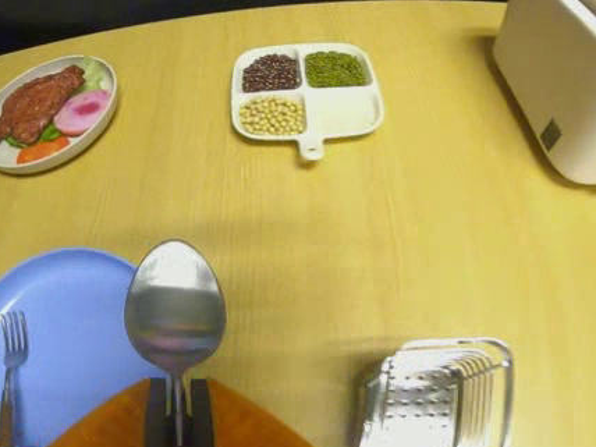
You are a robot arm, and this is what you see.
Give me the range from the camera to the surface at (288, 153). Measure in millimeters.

Its depth is about 450 mm.

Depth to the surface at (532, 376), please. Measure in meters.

It's 0.316 m away.

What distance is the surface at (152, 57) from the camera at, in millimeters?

Roughly 572 mm from the viewpoint.

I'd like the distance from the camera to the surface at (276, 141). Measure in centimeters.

46.1 cm.

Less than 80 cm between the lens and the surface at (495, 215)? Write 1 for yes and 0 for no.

1

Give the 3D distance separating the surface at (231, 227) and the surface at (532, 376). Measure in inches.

It's about 12.0 in.

